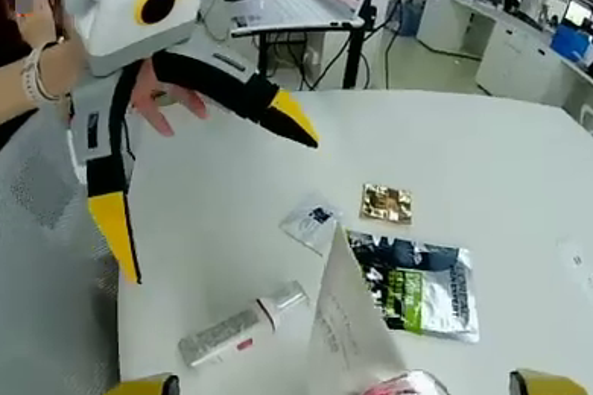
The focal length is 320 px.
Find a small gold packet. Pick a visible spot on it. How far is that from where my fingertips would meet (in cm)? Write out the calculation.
Where the fingertips would meet: at (371, 366), depth ≈ 12.8 cm
Small gold packet: at (385, 204), depth ≈ 40.4 cm
Ahead = object depth - fingertip depth = 40.4 - 12.8 = 27.6 cm
Right of the fingertips ≈ 4.0 cm
Down from the fingertips ≈ -9.6 cm
Distance = sqrt(ahead^2 + right^2 + down^2) = sqrt(27.6^2 + 4.0^2 + (-9.6)^2) = 29.5 cm
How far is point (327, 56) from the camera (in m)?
1.820
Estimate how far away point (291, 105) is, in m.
0.210
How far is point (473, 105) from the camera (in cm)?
66.6
